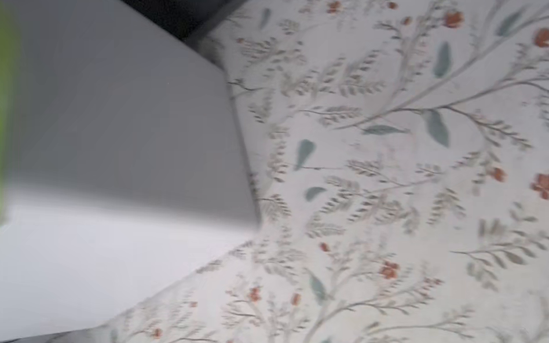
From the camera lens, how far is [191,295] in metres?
0.427

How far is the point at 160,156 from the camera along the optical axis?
0.325 meters

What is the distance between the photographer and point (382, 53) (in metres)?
0.343

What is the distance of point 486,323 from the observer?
244 mm

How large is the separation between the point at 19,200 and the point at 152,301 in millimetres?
258

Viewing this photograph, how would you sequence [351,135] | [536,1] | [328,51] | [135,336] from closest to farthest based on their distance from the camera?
[536,1] → [351,135] → [328,51] → [135,336]

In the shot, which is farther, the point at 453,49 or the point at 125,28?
the point at 125,28

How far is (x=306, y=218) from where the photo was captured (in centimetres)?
35.9

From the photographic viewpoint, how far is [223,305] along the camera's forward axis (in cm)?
39.8

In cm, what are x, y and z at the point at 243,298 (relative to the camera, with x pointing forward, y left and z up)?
(38.4, 2.6, -11.3)

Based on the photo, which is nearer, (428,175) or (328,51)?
(428,175)

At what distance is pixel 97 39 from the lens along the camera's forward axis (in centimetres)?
32.5

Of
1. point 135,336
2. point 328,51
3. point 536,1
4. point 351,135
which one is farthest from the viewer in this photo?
point 135,336

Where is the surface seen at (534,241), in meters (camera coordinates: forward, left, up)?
(0.235, -0.176, -0.045)

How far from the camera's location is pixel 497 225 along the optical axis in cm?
25.2

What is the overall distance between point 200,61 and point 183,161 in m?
0.134

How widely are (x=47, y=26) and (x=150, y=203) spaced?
0.126m

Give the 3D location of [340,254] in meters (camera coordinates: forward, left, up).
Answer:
(0.328, -0.058, -0.067)

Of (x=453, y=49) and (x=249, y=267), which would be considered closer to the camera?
(x=453, y=49)

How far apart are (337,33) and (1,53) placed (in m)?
0.255

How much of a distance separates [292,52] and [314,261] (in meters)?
0.203

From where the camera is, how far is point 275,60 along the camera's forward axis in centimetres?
42.5

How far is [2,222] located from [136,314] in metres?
0.272
